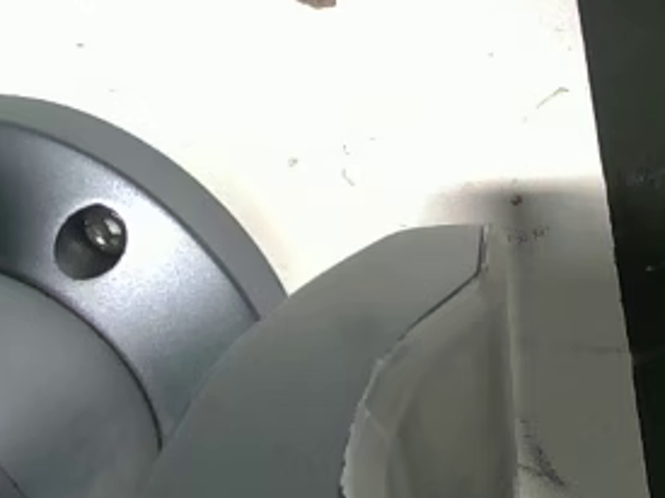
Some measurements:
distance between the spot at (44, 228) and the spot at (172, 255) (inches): 0.9
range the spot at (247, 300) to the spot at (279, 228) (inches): 0.6
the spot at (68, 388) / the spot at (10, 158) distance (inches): 1.6
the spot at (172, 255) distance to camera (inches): 6.9
